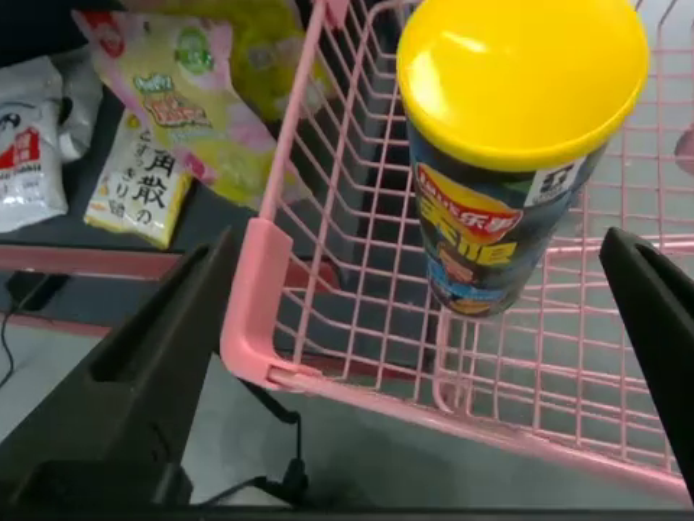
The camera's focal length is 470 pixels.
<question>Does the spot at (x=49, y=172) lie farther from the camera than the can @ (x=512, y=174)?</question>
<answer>Yep</answer>
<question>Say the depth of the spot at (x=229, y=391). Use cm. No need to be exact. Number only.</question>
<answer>112</answer>
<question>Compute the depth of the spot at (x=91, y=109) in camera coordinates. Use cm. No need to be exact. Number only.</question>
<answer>65</answer>
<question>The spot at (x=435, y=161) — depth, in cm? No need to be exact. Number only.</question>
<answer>14</answer>
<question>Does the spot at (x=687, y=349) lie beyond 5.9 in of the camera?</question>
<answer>Nope</answer>
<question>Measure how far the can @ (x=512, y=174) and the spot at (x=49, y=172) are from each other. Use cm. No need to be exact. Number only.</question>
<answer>64</answer>
